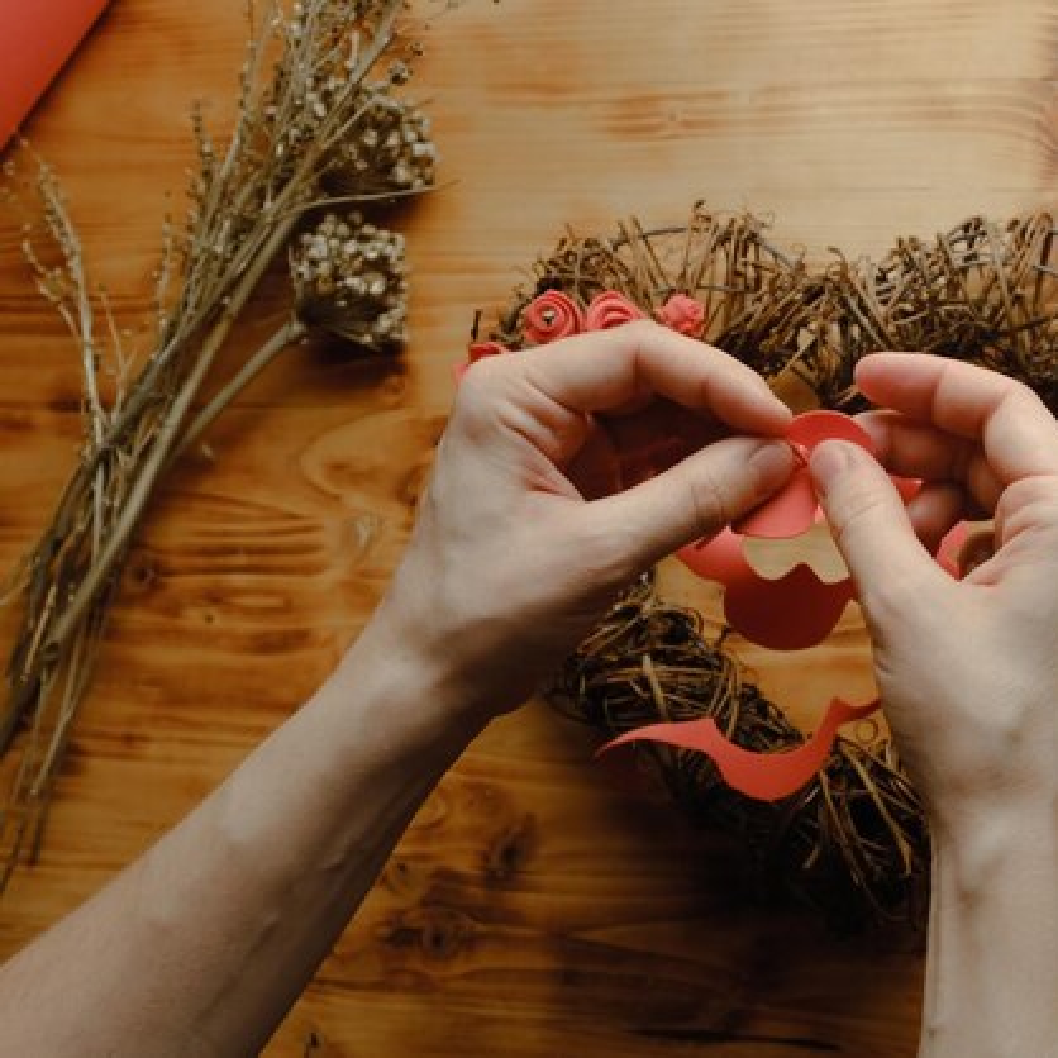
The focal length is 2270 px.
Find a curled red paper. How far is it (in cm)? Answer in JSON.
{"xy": [750, 763], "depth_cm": 78.8}
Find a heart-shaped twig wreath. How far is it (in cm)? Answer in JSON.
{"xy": [811, 348], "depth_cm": 88.3}
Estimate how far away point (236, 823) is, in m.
0.76
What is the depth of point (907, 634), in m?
0.71
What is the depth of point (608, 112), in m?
0.99
